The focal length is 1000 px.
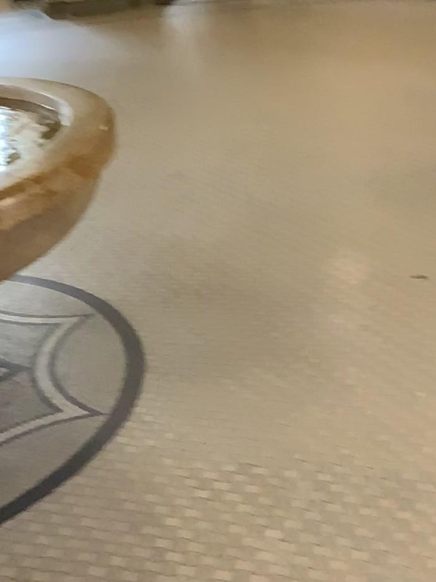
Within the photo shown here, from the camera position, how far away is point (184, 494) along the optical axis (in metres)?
2.47

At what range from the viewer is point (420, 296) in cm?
340

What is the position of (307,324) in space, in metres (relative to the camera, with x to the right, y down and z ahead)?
(0.28, 0.11, 3.27)

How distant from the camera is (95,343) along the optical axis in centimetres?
326

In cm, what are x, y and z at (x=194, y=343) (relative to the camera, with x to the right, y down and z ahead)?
(-8, 17, 320)

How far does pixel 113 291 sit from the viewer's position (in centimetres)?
364

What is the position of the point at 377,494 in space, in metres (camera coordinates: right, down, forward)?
(0.37, 0.48, 2.41)

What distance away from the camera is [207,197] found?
4.51 m

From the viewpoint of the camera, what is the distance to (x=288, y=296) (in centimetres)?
348

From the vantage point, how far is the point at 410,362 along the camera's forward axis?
9.80 feet

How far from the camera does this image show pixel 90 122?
273cm

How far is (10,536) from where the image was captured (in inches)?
92.9
